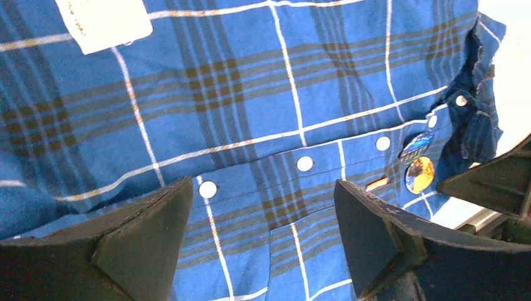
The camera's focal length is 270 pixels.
Are my finger tips less than 39 cm off from the glossy round blue brooch at (x=416, y=145)? Reply YES or NO. YES.
How far is the tiny red tag in front of your fingers, counting only the direction they point? Use a full sentence. Measured along the approach axis, the fingertips are short of the tiny red tag by 6.2 cm.
Which way is the white neck label from the gripper, left or right? Use a full sentence. Relative to my fingers, the white neck label is on my left.
Operator question: is the tiny red tag on the right of the gripper? Reply YES or NO. YES.
Tell me the sideways offset of the round orange-gold brooch at (x=419, y=174) relative to the end effector. Use a full sentence. The lateral move that lines the hand up with the round orange-gold brooch at (x=419, y=174) is 17.7 cm right.
